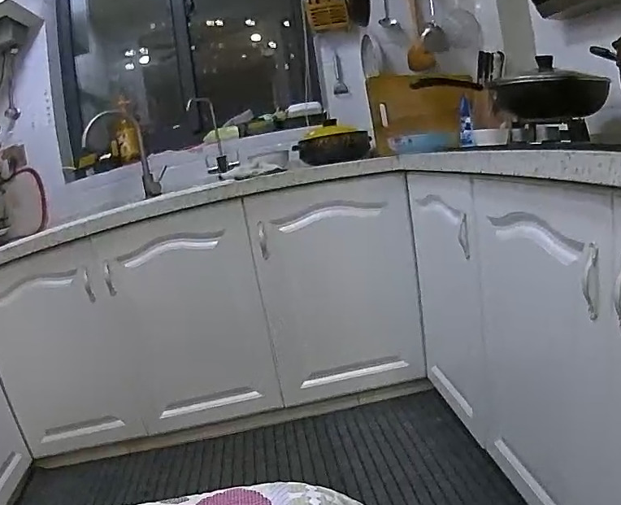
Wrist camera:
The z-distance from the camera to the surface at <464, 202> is 41.2 in.
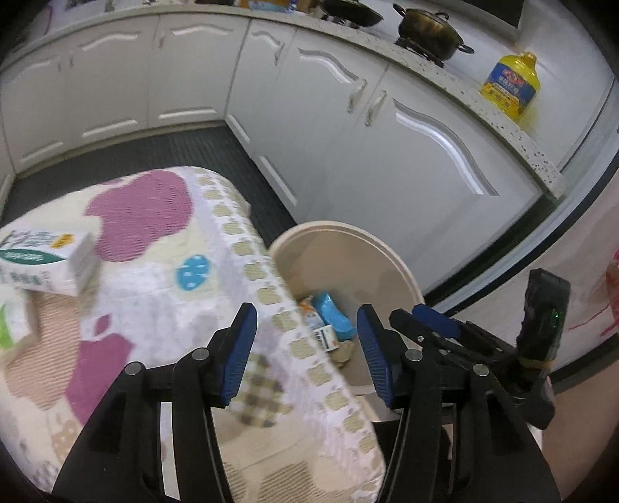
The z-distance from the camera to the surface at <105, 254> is 6.4 in.
